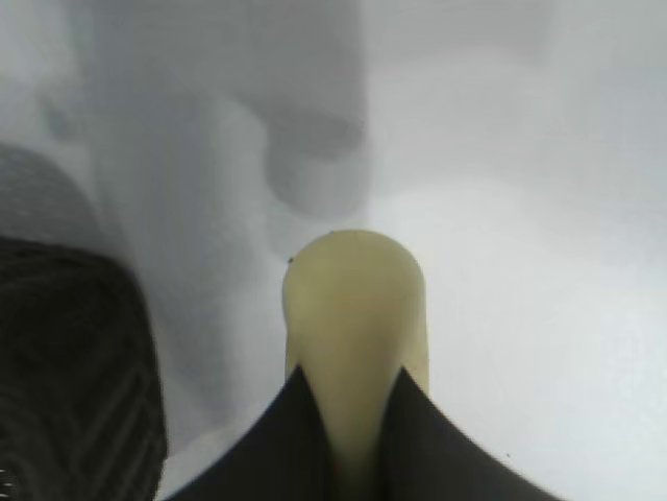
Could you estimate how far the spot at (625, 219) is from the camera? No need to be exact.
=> 0.19 m
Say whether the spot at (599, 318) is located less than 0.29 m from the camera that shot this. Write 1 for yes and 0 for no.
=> 1
